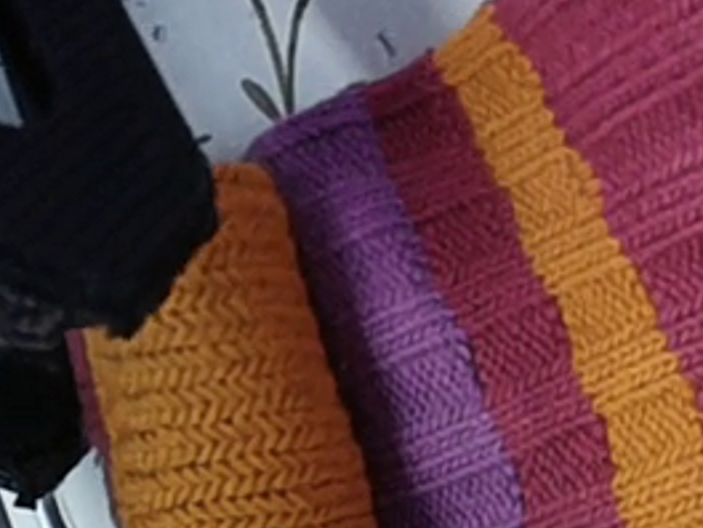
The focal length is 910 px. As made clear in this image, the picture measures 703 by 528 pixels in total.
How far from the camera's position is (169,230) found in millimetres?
68

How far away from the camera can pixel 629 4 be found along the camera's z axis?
0.079 m

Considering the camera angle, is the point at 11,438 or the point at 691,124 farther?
the point at 11,438

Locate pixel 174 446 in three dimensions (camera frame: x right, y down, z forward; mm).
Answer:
(-16, 17, 81)

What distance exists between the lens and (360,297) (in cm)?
9.4

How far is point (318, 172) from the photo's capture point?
0.099m

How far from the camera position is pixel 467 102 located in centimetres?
9.2

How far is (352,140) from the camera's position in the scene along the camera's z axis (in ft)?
0.322

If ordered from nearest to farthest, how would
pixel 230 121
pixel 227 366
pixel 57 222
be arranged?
1. pixel 57 222
2. pixel 227 366
3. pixel 230 121

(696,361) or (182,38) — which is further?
(182,38)

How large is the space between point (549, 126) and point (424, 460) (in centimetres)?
3.5

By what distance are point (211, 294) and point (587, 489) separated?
40mm

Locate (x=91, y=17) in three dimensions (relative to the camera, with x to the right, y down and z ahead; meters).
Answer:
(-0.021, -0.020, 0.070)

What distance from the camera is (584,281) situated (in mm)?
83

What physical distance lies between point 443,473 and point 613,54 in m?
0.043

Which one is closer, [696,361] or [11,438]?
[696,361]

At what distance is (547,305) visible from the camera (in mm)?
85

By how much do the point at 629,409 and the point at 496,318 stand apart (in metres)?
0.016

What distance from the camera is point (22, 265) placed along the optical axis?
6.1cm

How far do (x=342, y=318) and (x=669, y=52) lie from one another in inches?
1.68

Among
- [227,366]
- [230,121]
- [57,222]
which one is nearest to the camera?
[57,222]

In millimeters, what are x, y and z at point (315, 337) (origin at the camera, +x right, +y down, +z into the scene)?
(-4, 7, 91)
